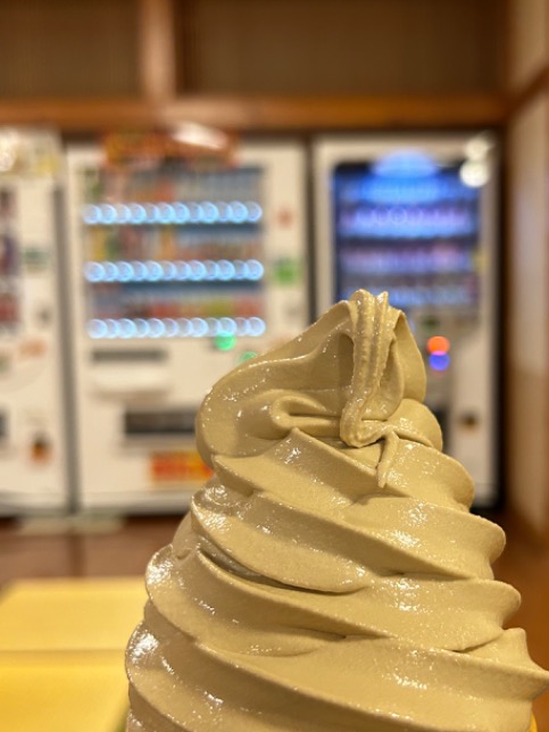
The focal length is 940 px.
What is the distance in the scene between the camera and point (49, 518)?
6.15 meters

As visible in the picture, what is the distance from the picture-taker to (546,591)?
4386mm

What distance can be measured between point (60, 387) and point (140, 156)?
1.56 metres

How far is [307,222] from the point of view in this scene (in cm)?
613

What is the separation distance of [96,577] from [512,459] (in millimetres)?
2776

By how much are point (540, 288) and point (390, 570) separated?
4577 millimetres

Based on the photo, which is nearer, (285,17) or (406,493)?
(406,493)

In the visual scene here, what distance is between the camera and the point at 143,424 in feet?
20.2

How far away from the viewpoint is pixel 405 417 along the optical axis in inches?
40.6

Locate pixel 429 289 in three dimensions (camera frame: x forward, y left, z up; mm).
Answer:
(5985, -994, 492)

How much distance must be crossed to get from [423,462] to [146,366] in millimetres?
5171

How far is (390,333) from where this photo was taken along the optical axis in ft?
3.24

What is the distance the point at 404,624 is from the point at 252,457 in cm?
25

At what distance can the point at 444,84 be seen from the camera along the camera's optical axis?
6.73 metres

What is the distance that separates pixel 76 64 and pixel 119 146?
4.18ft

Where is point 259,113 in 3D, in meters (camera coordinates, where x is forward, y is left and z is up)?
(6.04, 0.09, 1.61)

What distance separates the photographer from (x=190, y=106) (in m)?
6.09

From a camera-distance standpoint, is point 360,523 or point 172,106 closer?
point 360,523

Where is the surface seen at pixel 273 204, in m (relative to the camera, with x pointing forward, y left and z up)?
(6.00, 0.00, 1.03)

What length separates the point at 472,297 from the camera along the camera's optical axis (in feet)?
19.5

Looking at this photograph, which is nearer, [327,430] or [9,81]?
[327,430]
